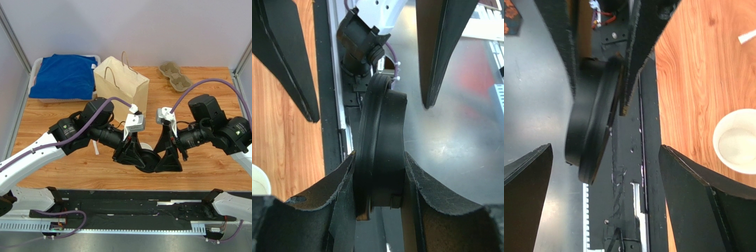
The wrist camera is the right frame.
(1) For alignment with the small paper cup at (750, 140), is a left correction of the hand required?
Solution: No
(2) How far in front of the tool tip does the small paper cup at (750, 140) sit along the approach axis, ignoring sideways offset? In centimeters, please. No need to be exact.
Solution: 14 cm
